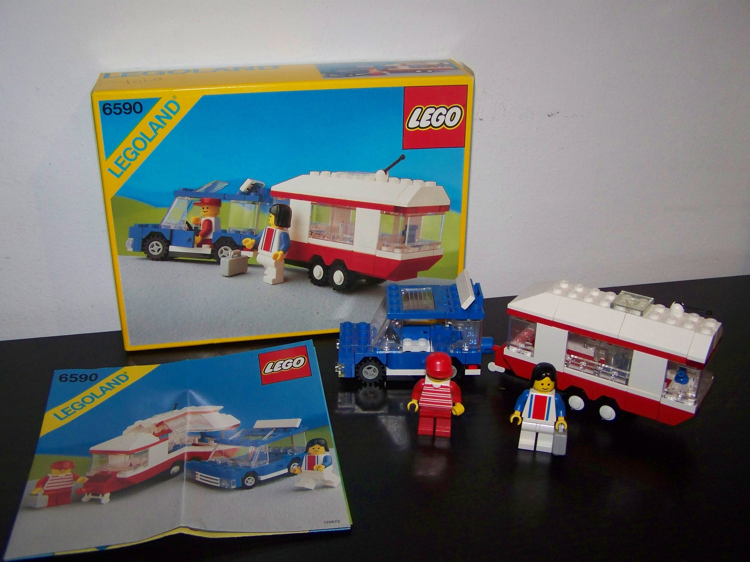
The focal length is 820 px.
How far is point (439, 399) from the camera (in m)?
0.369
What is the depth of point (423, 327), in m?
0.411
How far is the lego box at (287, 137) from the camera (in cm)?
46.3
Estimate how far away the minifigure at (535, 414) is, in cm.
36.6
